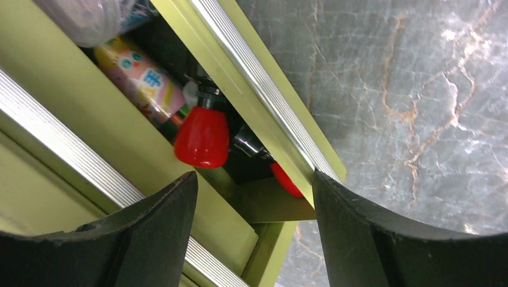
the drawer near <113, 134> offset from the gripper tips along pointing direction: 19 mm.
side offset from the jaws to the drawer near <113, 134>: Left: 82 mm.
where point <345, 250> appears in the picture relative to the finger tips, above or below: Below.
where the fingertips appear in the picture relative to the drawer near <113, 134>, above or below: Below.
